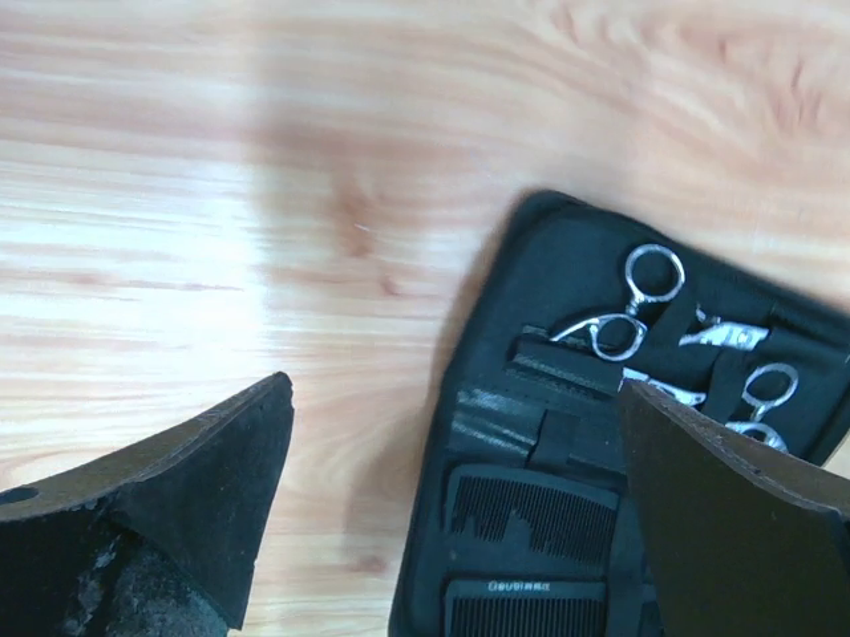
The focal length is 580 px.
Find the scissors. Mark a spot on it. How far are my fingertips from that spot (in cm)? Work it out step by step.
Where the fingertips would meet: at (453, 391), depth ≈ 14.9 cm
Scissors: at (591, 324), depth ≈ 25.9 cm
Forward = object depth − fingertip depth = 25.9 − 14.9 = 11.0 cm
Right of the fingertips ≈ 6.1 cm
Down from the fingertips ≈ -1.7 cm
Total distance = √(forward² + right² + down²) = √(11.0² + 6.1² + (-1.7)²) = 12.7 cm
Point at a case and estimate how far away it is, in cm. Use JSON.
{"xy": [525, 564], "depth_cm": 28.3}
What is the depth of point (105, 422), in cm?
23.3
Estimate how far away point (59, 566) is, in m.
0.06
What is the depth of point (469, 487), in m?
0.27
